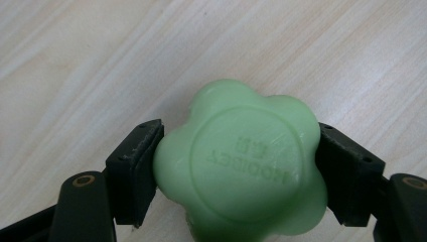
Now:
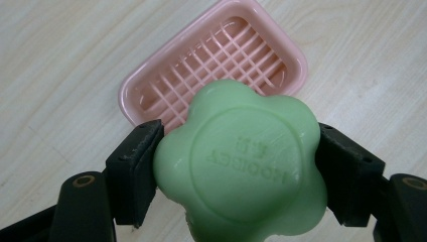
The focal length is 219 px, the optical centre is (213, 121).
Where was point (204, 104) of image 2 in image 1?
moved
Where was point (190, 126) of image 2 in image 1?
moved
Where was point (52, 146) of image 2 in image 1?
out of view
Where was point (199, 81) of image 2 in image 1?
out of view
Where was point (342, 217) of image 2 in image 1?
on the gripper
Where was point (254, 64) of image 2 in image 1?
out of view
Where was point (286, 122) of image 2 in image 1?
moved
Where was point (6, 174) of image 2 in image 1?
out of view
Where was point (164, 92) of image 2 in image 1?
out of view
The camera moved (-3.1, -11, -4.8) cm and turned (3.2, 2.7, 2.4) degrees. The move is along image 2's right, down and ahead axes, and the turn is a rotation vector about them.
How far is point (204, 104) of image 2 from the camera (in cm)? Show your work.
Match in image 1: it moved, so can't triangulate
Depth by eye ≈ 7.7 cm
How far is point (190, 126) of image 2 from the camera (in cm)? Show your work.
Match in image 1: it moved, so can't triangulate
Depth by eye ≈ 7.6 cm
